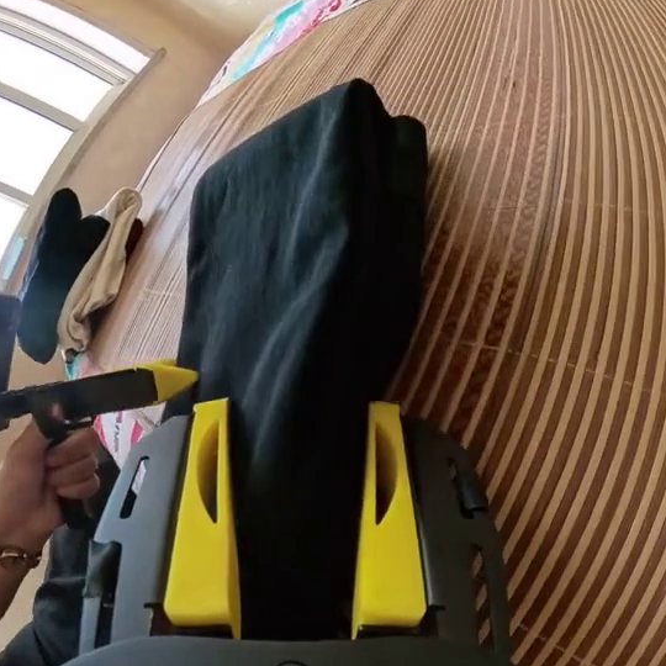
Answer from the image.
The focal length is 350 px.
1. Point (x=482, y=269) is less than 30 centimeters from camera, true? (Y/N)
Y
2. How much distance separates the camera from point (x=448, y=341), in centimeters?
Looks like 19.2 centimeters.
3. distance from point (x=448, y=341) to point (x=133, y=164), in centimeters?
Around 211.0 centimeters, point to point.
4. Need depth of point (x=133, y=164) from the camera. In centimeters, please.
167.1 centimeters from the camera.
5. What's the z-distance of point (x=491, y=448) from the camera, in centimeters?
15.2 centimeters, roughly.
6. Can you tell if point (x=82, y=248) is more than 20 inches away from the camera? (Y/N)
Y
